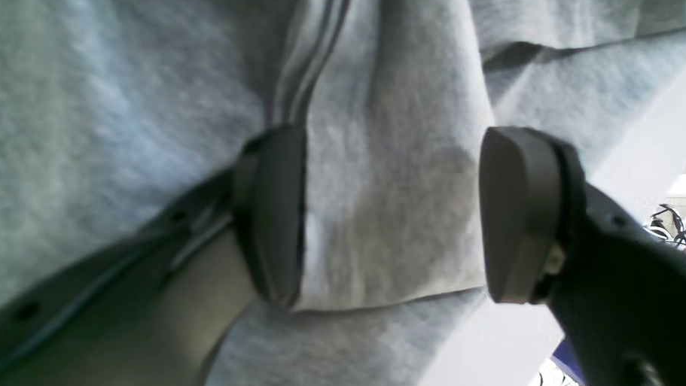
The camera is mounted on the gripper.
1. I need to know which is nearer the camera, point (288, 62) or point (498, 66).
Point (288, 62)
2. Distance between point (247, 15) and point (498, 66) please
9.2 cm
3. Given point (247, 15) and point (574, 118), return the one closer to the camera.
Point (247, 15)
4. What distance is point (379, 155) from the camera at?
12.2 cm
